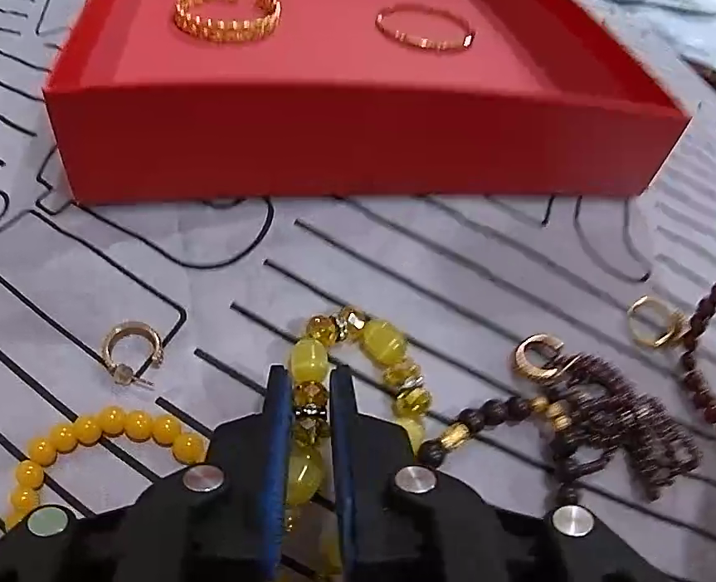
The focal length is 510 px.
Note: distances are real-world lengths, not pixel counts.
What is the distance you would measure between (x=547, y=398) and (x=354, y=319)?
0.06 m

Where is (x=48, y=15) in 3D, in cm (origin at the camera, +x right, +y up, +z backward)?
(-17.9, 16.0, -22.6)

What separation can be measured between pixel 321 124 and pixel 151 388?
91 millimetres

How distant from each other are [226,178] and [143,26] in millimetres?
139

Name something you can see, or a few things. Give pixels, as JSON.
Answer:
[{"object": "chunky yellow glass-bead bracelet", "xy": [309, 373]}]

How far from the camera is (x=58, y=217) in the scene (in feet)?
0.50

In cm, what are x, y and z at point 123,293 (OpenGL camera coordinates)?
(-7.0, -0.2, -14.2)

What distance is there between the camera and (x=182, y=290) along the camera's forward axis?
5.79 inches

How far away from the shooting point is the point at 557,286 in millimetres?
176

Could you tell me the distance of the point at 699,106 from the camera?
30.2 cm

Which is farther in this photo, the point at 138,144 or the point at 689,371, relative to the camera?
the point at 689,371

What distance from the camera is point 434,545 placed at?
0.222 feet

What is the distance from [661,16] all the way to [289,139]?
63.0 cm

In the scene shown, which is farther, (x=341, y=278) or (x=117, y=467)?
(x=341, y=278)

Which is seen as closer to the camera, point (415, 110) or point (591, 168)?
point (415, 110)

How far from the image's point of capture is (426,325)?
0.16 m

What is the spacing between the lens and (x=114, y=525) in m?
0.07

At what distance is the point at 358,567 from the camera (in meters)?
0.07
